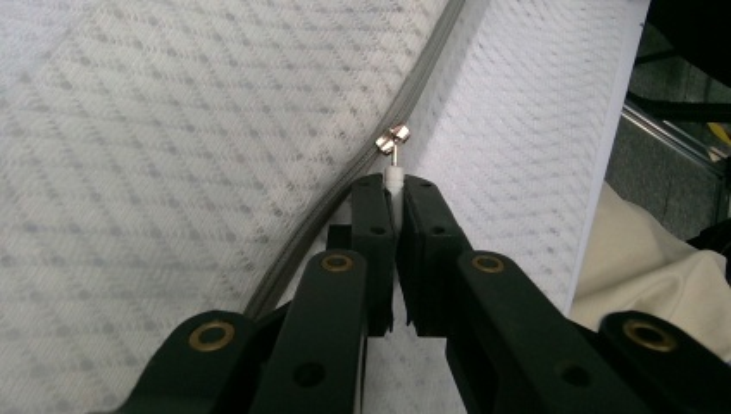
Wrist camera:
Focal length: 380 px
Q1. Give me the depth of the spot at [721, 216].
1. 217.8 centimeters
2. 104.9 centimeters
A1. 2. 104.9 centimeters

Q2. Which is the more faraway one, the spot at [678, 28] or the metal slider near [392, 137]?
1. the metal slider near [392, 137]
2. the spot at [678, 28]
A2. 2. the spot at [678, 28]

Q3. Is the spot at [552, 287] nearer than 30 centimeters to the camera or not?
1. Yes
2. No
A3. 1. Yes

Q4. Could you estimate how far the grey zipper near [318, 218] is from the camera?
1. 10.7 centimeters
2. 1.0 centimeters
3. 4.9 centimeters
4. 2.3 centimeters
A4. 1. 10.7 centimeters

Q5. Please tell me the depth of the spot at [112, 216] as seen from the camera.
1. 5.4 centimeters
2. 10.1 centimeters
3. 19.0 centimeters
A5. 2. 10.1 centimeters

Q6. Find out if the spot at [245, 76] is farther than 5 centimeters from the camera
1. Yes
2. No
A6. 1. Yes

